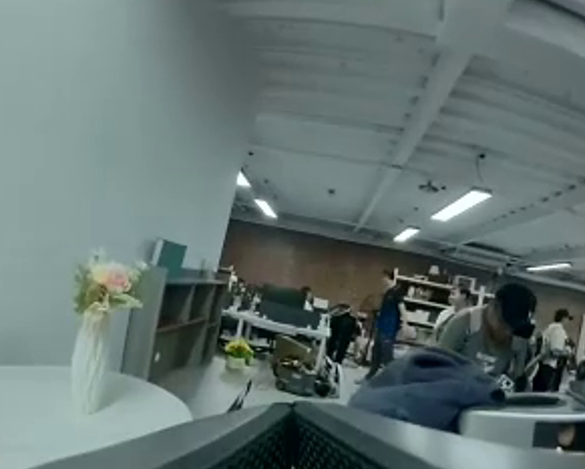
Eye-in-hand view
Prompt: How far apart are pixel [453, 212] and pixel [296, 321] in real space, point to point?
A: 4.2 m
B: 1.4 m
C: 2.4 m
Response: C

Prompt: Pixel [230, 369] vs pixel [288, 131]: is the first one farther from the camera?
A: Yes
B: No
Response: B

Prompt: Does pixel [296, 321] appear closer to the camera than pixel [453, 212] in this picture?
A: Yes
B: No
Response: B

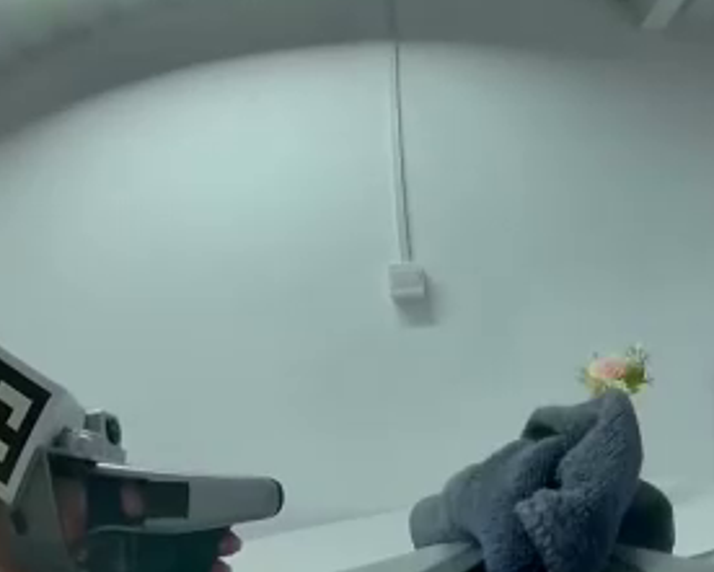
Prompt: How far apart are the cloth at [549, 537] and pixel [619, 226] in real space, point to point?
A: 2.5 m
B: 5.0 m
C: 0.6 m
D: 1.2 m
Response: D

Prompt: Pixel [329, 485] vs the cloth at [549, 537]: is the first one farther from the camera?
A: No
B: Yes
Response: B

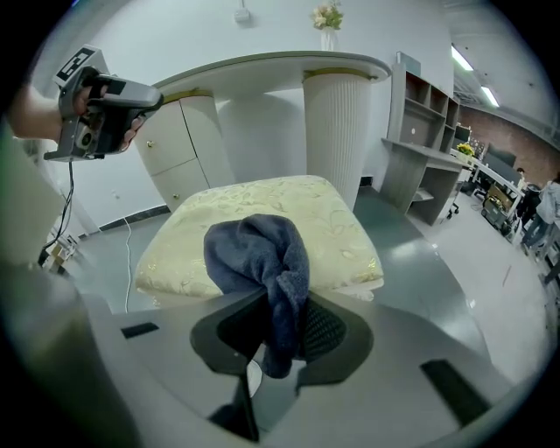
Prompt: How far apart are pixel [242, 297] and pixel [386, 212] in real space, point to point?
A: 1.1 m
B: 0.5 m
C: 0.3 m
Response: A

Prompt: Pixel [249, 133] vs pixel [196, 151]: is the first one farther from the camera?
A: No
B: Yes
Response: B

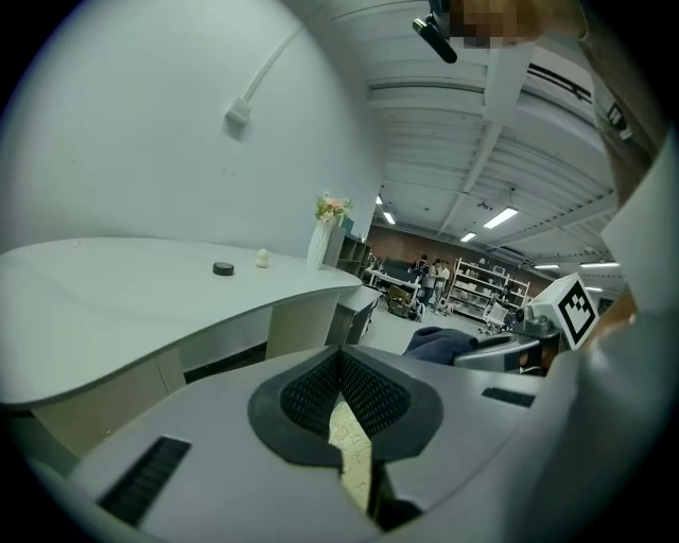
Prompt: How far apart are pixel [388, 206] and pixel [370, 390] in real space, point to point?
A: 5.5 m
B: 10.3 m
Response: A

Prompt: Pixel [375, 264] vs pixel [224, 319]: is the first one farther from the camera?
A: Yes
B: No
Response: A

